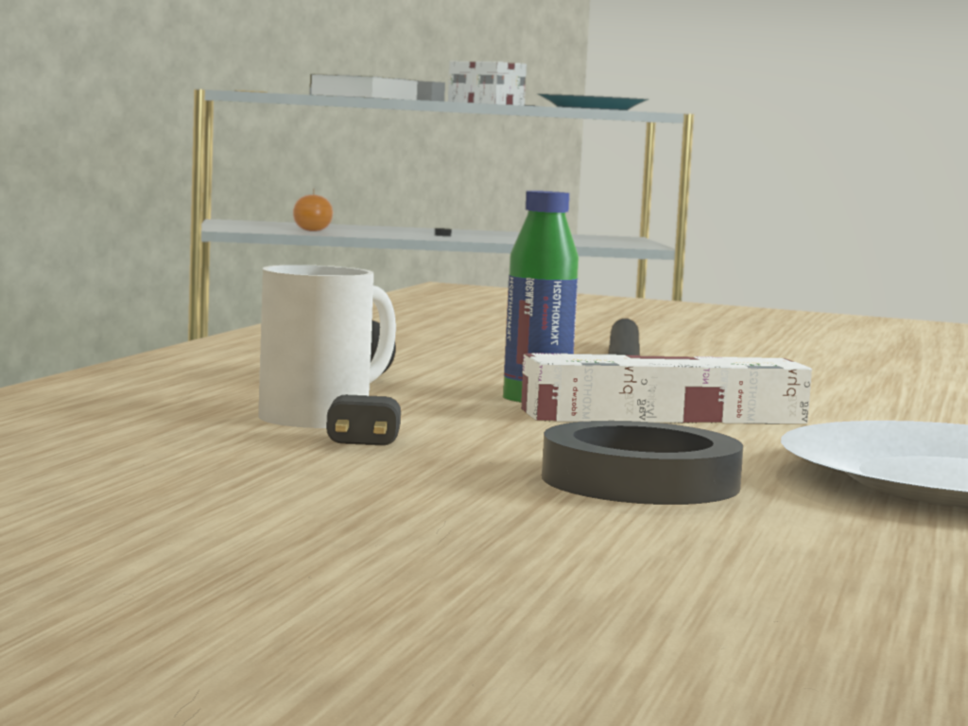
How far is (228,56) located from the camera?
17.023 ft

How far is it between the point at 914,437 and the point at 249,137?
4.43 meters

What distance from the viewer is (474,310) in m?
1.70

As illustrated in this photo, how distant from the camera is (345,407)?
38.83 inches

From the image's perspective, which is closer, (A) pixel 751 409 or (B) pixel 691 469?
(B) pixel 691 469

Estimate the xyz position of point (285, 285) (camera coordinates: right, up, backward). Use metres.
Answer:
(-0.119, 0.047, -1.027)

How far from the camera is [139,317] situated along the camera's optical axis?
5.05m

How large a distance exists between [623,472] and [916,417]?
15.28 inches

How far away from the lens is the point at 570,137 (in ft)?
21.68

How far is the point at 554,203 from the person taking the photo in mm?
1151

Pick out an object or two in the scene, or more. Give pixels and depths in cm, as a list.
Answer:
- bottle [540,287]: 115.0 cm
- charger [363,420]: 98.7 cm

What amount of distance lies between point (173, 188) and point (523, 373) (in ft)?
13.46

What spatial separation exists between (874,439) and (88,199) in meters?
4.08

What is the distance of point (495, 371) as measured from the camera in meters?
1.30

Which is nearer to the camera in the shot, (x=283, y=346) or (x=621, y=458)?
(x=621, y=458)

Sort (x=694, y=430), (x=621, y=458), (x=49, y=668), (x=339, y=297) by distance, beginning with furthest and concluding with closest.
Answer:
(x=339, y=297) > (x=694, y=430) > (x=621, y=458) > (x=49, y=668)

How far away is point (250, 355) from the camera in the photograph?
1.32 metres

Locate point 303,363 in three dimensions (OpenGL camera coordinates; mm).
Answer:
(-109, 0, -1030)
